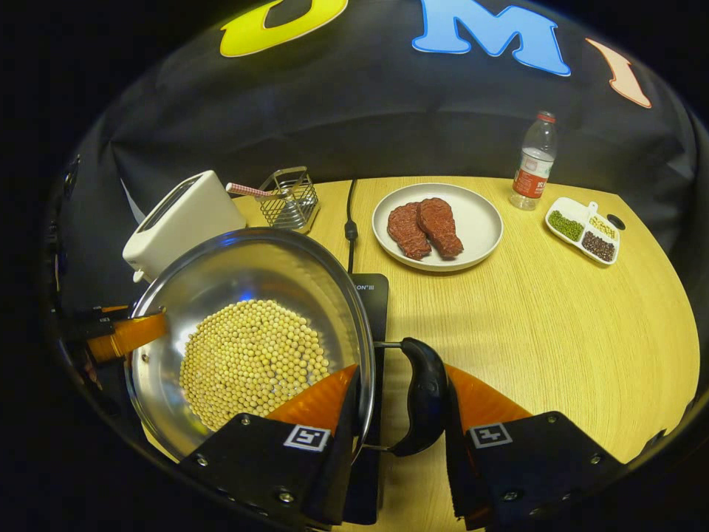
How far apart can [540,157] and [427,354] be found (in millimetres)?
405

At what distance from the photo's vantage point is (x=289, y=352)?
0.686 ft

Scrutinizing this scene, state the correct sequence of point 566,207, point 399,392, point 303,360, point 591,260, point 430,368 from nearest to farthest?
point 430,368 → point 303,360 → point 399,392 → point 591,260 → point 566,207

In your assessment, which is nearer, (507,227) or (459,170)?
(507,227)

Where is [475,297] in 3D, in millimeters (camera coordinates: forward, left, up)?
(282, -159, -47)

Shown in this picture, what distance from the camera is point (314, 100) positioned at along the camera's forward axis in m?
0.366

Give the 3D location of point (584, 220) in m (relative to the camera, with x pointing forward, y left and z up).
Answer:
(0.290, -0.439, 0.109)

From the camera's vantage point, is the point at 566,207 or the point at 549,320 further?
the point at 566,207

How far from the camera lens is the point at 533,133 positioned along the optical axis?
250 mm

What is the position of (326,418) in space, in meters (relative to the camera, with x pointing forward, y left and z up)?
(0.081, 0.015, -0.072)

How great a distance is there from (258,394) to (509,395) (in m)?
0.263

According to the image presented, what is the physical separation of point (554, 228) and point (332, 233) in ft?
1.295

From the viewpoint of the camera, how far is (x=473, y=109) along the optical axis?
33.8 cm

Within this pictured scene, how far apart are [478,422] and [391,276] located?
10.87 inches

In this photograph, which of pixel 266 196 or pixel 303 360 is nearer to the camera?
pixel 303 360

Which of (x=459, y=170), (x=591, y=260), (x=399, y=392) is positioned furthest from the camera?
(x=459, y=170)

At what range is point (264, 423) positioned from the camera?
0.224 ft

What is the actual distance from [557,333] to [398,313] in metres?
0.219

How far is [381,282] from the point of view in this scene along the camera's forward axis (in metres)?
0.276

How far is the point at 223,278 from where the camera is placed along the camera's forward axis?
249mm

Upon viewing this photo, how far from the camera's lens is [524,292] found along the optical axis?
263 mm

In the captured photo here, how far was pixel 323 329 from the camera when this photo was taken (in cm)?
21.0

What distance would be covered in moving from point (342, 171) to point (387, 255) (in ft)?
0.953
